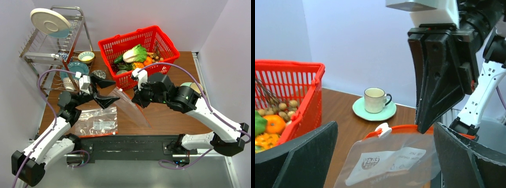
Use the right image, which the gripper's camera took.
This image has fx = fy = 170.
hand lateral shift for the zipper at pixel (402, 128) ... 1.8 centimetres right
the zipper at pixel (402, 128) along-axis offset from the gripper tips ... 2.5 centimetres
